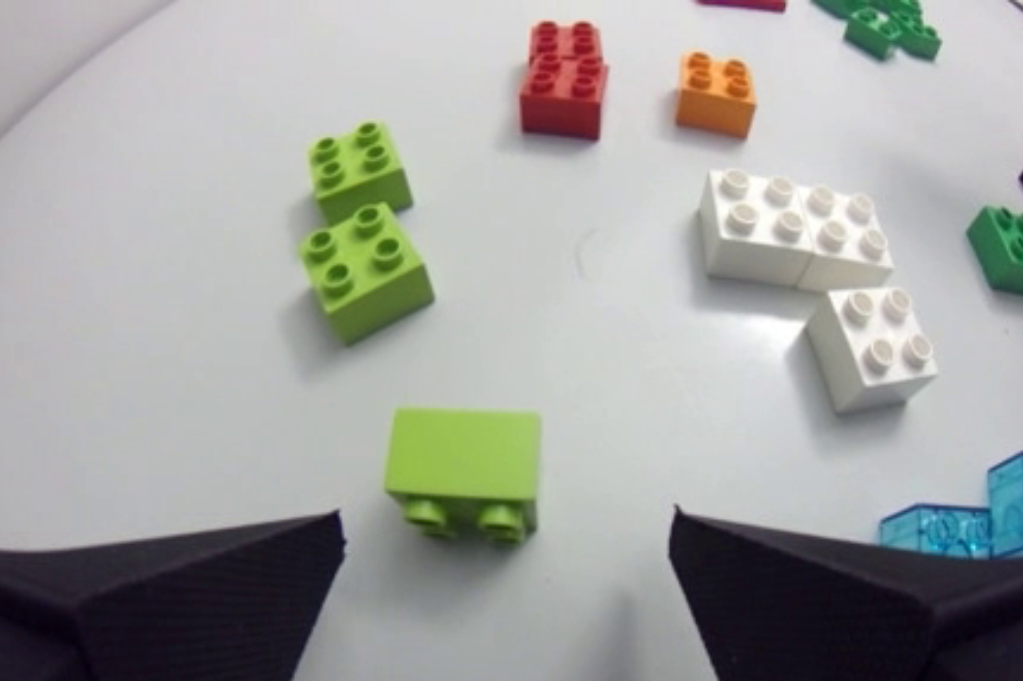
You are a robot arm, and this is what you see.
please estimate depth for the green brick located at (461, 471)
The depth is 0.107 m.

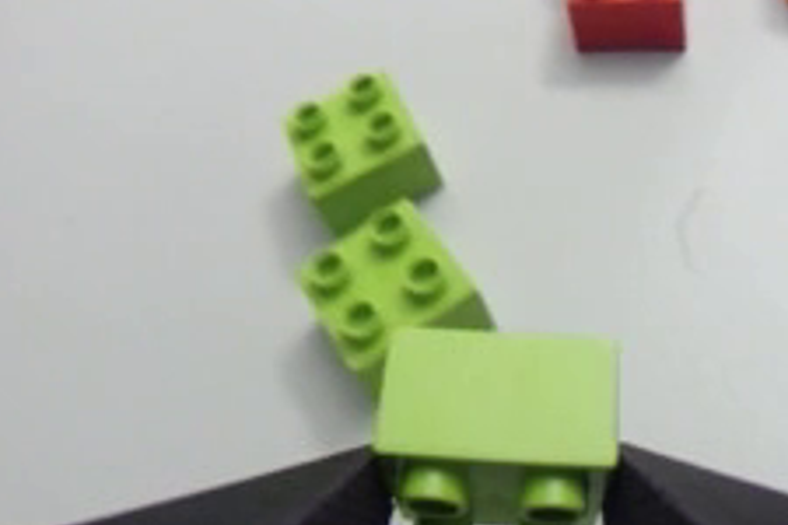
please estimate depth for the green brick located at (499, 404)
The depth is 0.103 m.

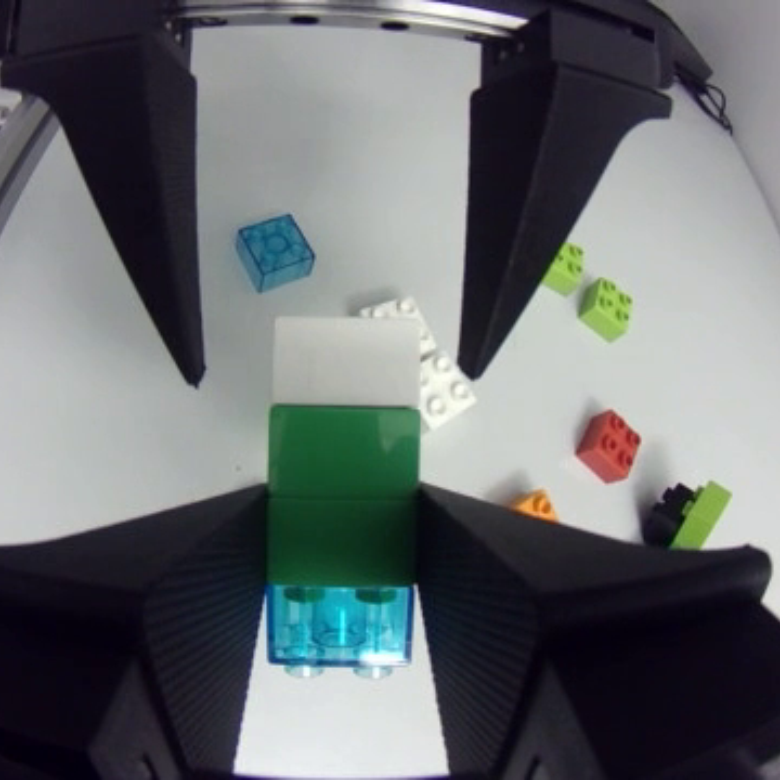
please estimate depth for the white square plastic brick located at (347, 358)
The depth is 0.103 m.

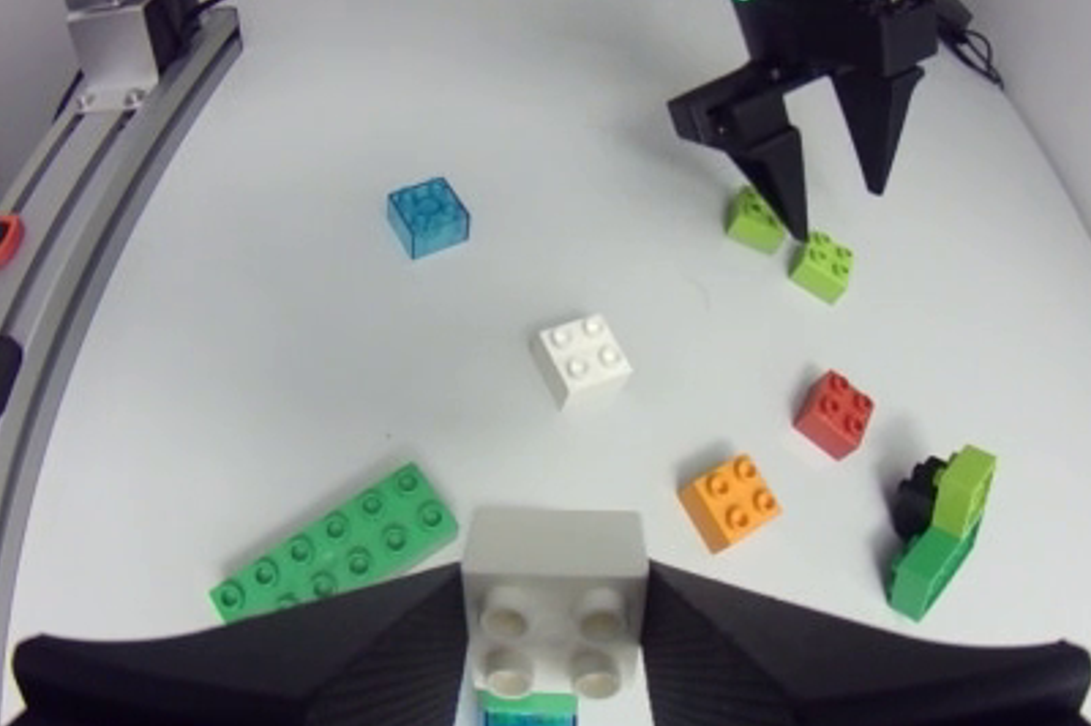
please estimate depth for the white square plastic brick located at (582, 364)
The depth is 0.263 m.

